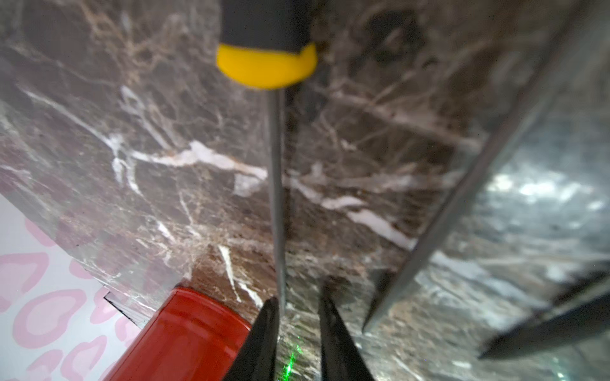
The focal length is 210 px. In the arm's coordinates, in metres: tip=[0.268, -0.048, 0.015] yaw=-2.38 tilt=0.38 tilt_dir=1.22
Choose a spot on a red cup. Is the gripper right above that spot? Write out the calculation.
Red cup: pixel (187, 345)
Spot straight below the gripper: (303, 294)
Error right in the picture ~ -0.067 m
Error up in the picture ~ -0.055 m
Picture right, in the arm's axes = (cos(yaw), sin(yaw)) = (cos(-2.38), sin(-2.38)) = (-0.724, -0.690)
Picture up, in the arm's axes = (-sin(yaw), cos(yaw)) = (0.690, -0.724)
Move = error right * picture right + error up * picture up = -0.067 * (-0.724, -0.690) + (-0.055) * (0.690, -0.724) = (0.011, 0.086) m
Goal = tip + move = (0.268, -0.048) + (0.011, 0.086) = (0.279, 0.038) m
Length of the move = sqrt(0.011**2 + 0.086**2) = 0.087 m
Lined up (within 0.02 m)? 0.087 >= 0.02, so no
